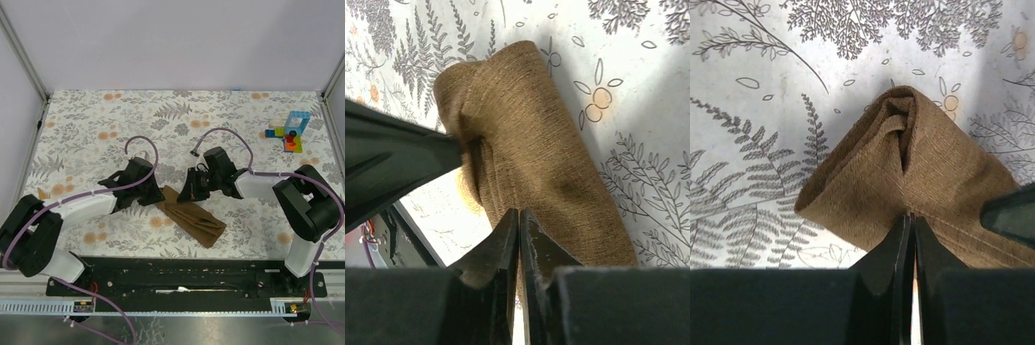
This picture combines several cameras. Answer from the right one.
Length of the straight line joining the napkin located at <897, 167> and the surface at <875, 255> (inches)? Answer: 2.4 inches
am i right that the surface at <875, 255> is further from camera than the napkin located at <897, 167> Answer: no
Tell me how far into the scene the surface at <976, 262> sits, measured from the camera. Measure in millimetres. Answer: 181 millimetres
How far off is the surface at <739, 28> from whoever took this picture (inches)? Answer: 5.4 inches
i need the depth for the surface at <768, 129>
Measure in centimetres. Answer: 15.3 centimetres
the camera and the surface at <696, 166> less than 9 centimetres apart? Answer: no
